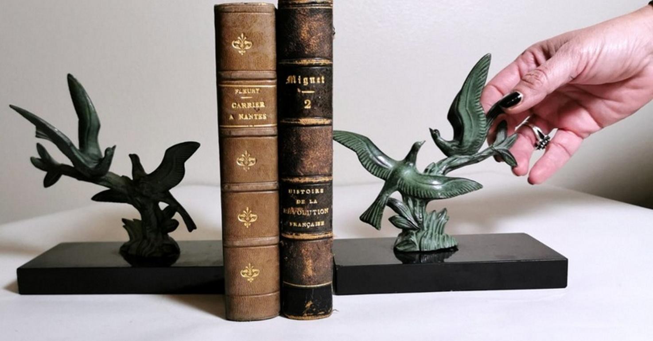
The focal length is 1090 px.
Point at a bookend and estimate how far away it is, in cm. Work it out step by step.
Position in the image: (446, 266)
Edges: (335, 269), (566, 262)
Size in the image = sqrt((566 - 335)^2 + (269 - 262)^2) = 231 px
Actual size ≈ 14.2 cm
Distance = focal length * actual size / size in the image = 1090 * 14.2 / 231 = 67.0 cm
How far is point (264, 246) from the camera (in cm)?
62.3
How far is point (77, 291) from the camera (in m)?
0.672
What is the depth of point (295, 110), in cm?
61.5
